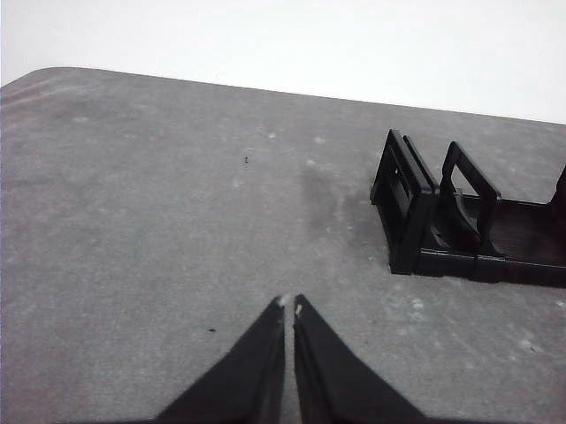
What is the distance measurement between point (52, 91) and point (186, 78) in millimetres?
211

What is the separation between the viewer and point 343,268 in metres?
0.325

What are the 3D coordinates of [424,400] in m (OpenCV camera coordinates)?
(0.078, 0.109, 0.234)

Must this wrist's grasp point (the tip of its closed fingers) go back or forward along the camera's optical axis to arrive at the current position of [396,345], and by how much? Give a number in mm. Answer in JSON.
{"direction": "forward", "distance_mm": 142}

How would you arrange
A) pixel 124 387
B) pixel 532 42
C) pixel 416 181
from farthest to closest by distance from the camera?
1. pixel 532 42
2. pixel 416 181
3. pixel 124 387

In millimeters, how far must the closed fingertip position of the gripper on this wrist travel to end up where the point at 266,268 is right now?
191

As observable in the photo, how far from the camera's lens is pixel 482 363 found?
0.262 meters

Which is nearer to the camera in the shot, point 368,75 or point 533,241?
point 533,241

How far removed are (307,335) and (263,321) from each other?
0.013 m

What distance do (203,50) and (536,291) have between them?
599 mm

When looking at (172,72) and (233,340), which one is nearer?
(233,340)

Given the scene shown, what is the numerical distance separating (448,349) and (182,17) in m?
0.627

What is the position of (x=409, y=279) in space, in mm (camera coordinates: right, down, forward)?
(96, 54, 324)

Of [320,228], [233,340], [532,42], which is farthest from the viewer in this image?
[532,42]

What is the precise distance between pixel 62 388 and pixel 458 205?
1.131 ft

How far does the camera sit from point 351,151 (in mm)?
528

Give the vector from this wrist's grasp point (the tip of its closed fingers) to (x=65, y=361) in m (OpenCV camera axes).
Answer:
(-0.127, 0.054, 0.103)

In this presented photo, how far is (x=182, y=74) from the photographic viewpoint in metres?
0.702

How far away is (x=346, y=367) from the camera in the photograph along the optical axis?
8.1 cm

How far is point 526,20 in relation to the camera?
659 mm

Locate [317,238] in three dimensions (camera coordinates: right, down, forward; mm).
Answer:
(24, 23, 355)

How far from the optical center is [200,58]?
688 millimetres

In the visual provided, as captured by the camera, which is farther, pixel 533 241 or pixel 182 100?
pixel 182 100

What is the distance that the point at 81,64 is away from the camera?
693 mm

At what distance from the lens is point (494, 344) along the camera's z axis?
278mm

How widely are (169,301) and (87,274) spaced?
6.4 centimetres

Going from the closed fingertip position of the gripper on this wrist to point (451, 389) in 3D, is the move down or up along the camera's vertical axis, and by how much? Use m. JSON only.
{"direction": "down", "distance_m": 0.077}
